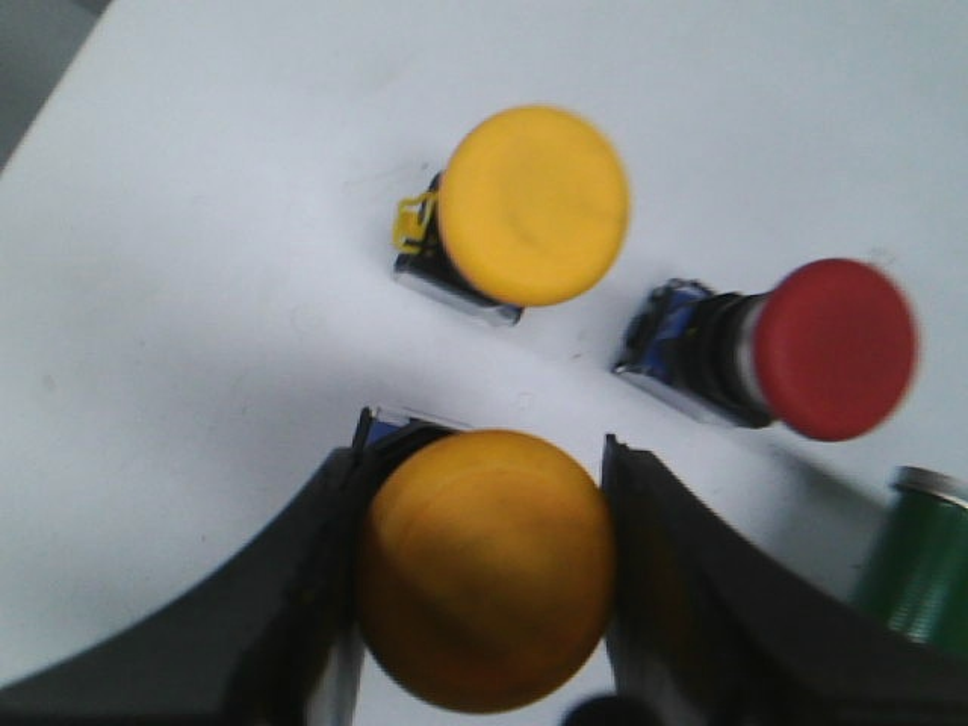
The yellow button seen at (533, 207) lies at a distance from the red button seen at (835, 339) of about 7.0 cm.
The yellow button seen at (533, 207) is approximately 3.8 cm in width.
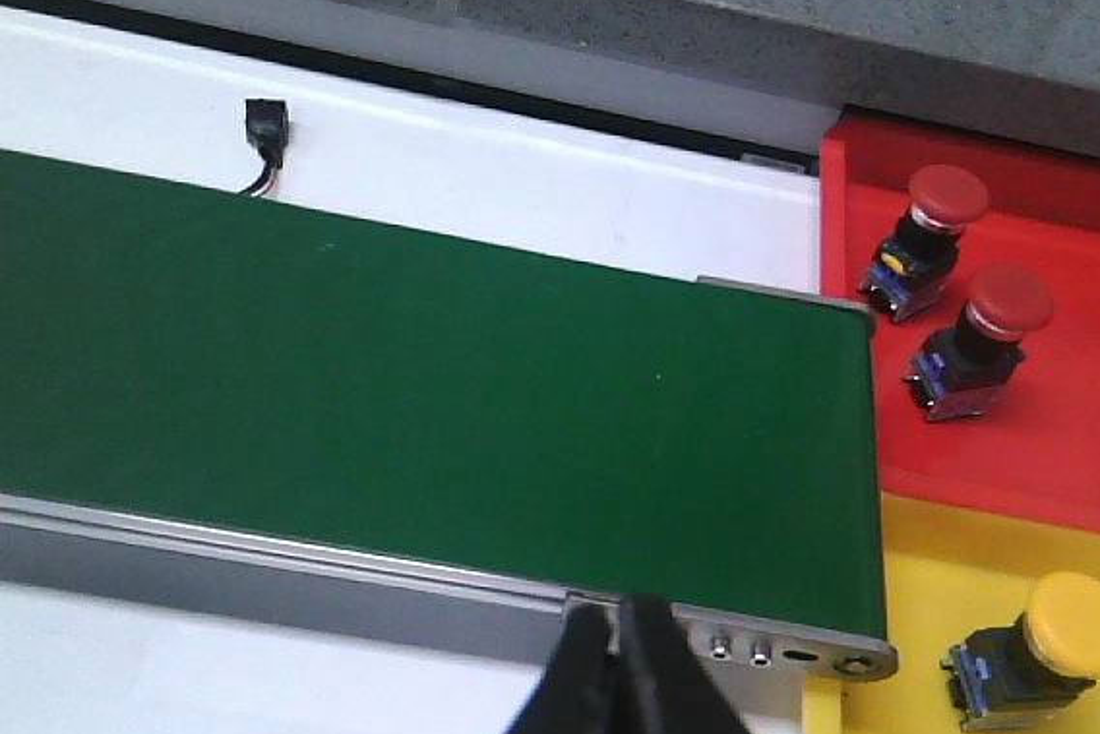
The red button seen at (949, 194) is approximately 3.7 cm in width.
